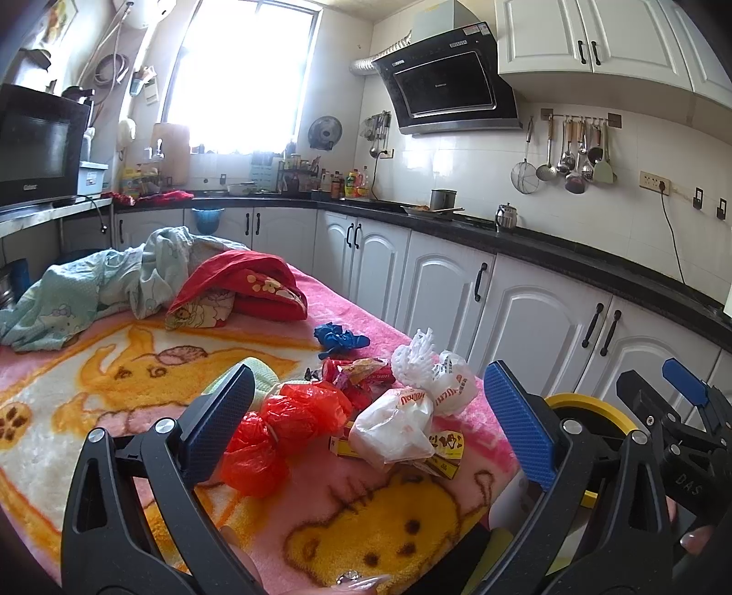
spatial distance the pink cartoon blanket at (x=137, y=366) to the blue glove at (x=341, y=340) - 306 millimetres
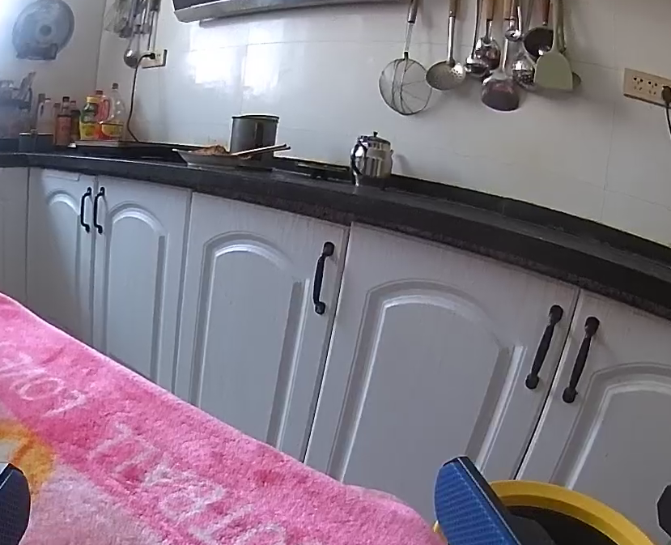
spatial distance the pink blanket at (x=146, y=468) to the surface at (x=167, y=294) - 841 millimetres
